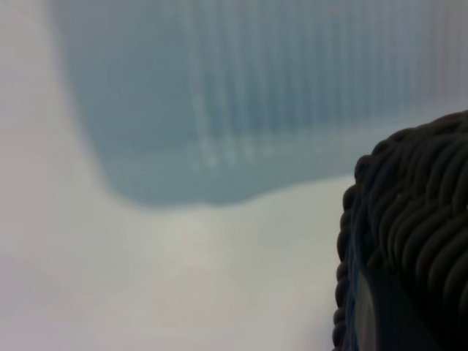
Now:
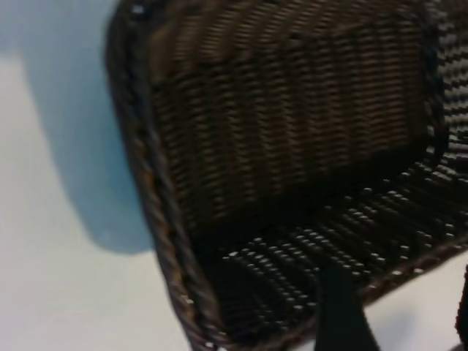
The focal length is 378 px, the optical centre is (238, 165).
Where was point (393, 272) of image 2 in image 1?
out of view
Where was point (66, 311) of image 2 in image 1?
[170, 277]
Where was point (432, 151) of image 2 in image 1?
out of view
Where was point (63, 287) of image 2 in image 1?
[176, 254]
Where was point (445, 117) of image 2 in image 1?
out of view
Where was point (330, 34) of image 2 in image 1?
out of view
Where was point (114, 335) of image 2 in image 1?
[198, 311]
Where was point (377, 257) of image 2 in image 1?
out of view
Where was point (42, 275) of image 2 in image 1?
[165, 237]
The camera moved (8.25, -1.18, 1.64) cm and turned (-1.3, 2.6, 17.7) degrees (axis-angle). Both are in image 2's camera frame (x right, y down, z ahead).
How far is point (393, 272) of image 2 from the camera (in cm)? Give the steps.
Match in image 1: out of view, so can't triangulate
Depth by eye: about 24.1 cm
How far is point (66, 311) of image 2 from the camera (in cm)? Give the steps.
Match in image 1: (170, 277)
Lens distortion: small
Corrected for the turn = (170, 277) rotated by (1.3, -2.6, -17.7) degrees = (189, 287)
Parallax in x = 189 - 66 = 123 px
Pixels from centre = 189 - 238 = -49 px
Depth = (focal length * move right - pixels from centre * move ahead) / parallax = (378 * 8.25 - (-49) * 1.64) / 123 = (3118.5 - (-80.36)) / 123 = 3198.86 / 123 = 26.0 cm
